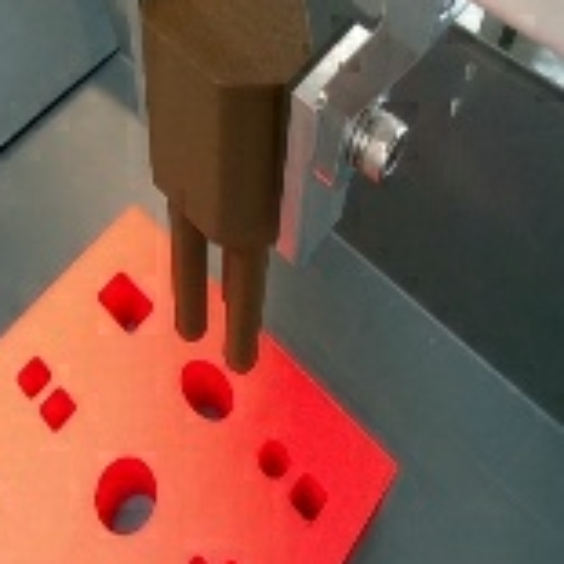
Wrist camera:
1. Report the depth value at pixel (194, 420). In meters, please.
0.339m
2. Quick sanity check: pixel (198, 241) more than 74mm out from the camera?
yes
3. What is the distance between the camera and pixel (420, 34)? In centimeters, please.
9.9cm
